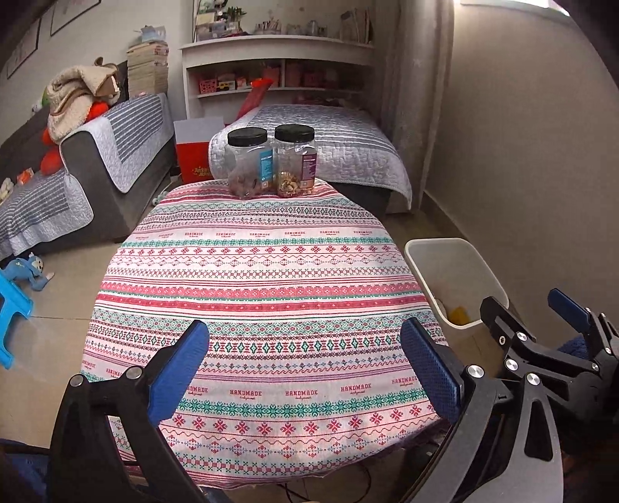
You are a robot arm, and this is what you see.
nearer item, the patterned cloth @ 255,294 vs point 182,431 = point 182,431
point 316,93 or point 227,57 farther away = point 316,93
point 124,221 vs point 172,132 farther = point 172,132
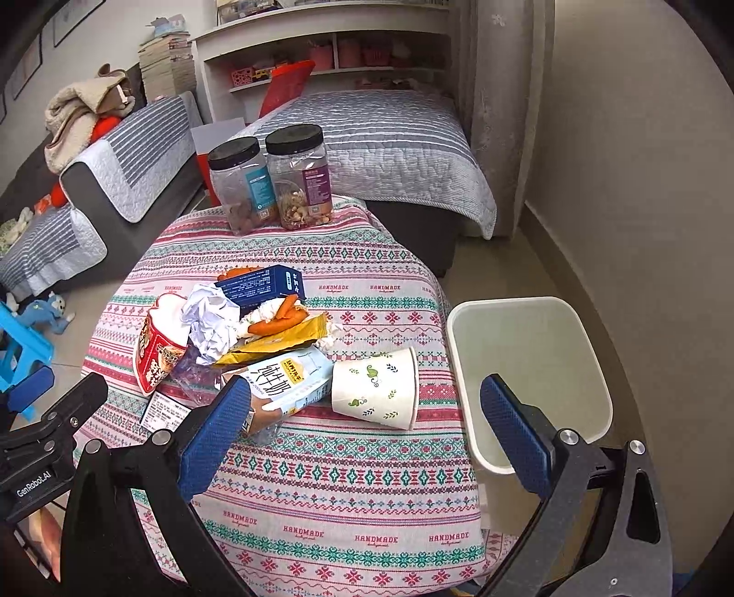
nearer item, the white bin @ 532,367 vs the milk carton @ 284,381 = milk carton
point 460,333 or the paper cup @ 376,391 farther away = point 460,333
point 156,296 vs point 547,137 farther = point 547,137
